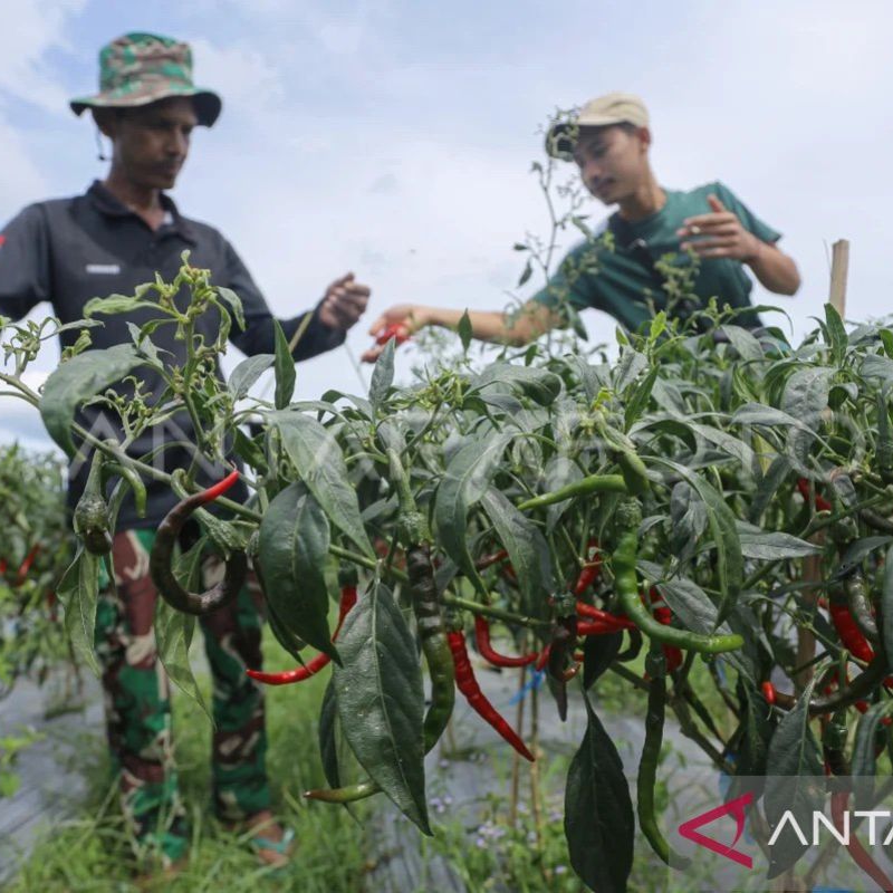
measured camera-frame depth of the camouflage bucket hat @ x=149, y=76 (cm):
195
